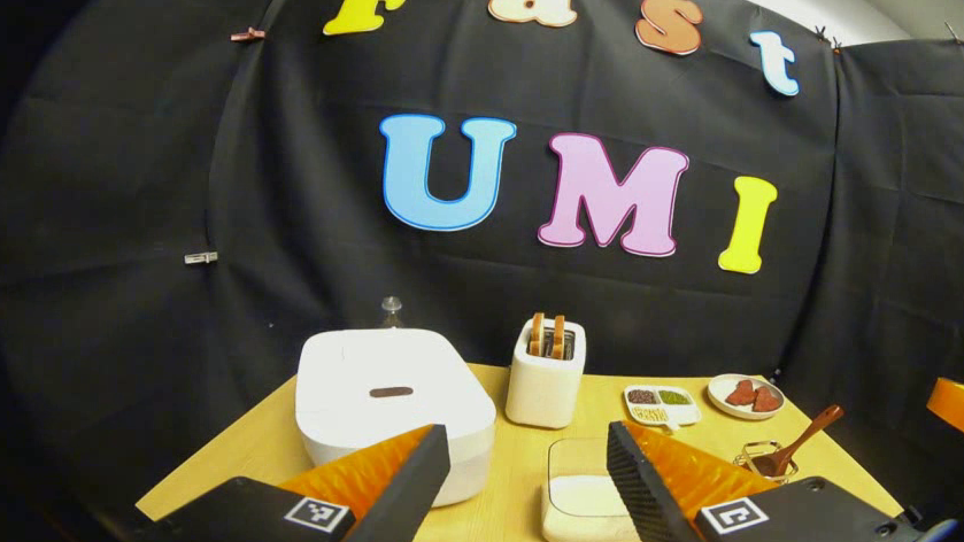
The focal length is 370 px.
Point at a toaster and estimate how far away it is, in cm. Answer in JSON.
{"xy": [546, 376], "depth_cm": 57.5}
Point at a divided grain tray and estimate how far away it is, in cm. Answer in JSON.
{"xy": [661, 403], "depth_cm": 67.7}
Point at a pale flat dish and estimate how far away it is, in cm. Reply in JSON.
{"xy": [586, 509], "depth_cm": 38.1}
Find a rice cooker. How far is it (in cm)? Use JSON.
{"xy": [385, 403], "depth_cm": 35.1}
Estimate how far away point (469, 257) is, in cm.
81.6
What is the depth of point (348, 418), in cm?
31.2
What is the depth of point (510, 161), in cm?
79.0
